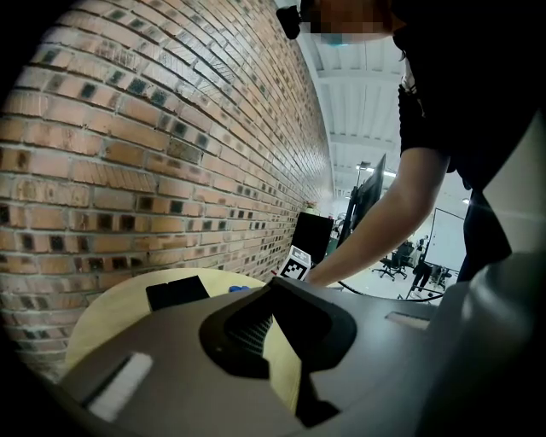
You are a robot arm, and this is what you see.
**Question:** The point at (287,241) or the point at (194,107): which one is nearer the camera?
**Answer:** point at (194,107)

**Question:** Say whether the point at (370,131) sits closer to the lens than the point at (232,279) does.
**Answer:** no

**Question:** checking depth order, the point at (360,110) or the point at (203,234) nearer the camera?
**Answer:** point at (203,234)

